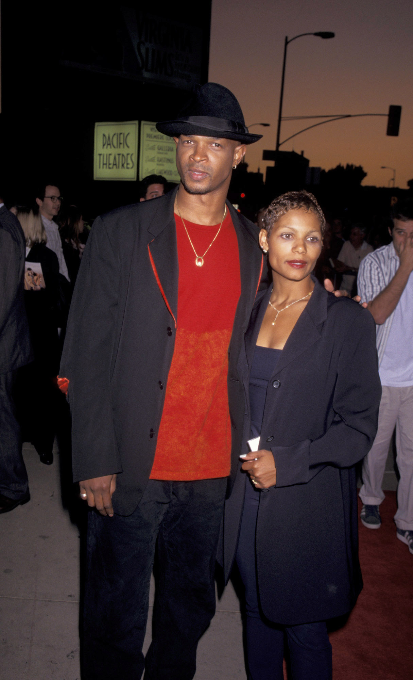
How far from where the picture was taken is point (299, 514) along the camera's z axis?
2059 mm

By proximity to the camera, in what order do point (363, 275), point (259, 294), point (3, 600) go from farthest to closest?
point (363, 275), point (3, 600), point (259, 294)

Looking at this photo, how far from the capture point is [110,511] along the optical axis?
2016 mm

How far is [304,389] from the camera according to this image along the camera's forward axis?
2.01 meters

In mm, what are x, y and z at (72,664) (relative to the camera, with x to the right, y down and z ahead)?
(-660, 1595, 2619)

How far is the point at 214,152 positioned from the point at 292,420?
1110mm

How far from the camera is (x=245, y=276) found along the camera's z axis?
2254mm

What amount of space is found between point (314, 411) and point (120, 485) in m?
0.79

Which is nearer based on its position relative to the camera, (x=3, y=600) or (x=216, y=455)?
(x=216, y=455)

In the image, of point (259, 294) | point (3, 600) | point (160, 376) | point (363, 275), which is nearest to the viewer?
point (160, 376)

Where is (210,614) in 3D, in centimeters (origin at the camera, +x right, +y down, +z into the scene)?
(2, 120, 234)

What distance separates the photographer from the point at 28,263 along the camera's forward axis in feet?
15.6

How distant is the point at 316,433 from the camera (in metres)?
2.05

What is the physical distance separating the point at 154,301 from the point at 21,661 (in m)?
1.94

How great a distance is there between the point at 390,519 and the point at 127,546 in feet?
10.0

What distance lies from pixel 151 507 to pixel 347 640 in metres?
1.67

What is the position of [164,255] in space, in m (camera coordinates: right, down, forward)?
(-0.16, -0.32, 2.04)

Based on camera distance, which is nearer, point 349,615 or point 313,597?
point 313,597

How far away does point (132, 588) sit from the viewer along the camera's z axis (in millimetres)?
2107

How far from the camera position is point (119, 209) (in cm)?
208

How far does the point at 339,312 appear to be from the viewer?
2.02 meters

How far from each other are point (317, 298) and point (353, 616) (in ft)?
7.16

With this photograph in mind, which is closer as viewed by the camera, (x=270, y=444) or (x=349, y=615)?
(x=270, y=444)
